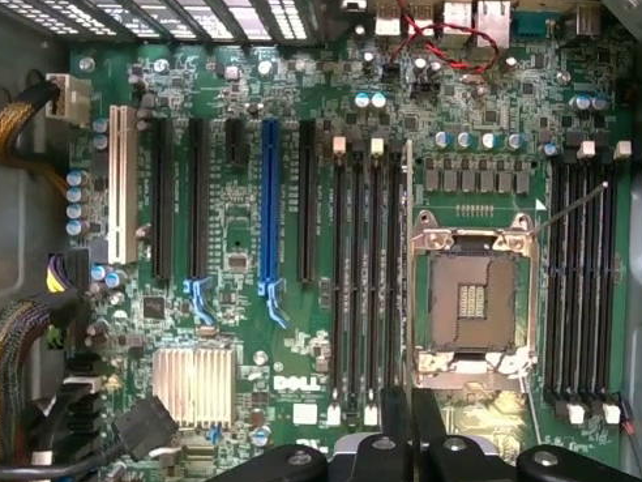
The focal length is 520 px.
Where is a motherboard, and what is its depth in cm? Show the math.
Location: (313, 230)
Endpoints: (92, 281), (626, 240)
Apparent size = √((626 − 92)² + (281 − 240)²) = 536 px
Real size ≈ 30.7 cm
Depth = focal length × real size ÷ apparent size = 520 × 30.7 ÷ 536 = 29.8 cm
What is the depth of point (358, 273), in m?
0.294
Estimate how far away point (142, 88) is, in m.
0.288
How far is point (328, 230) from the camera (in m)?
0.295
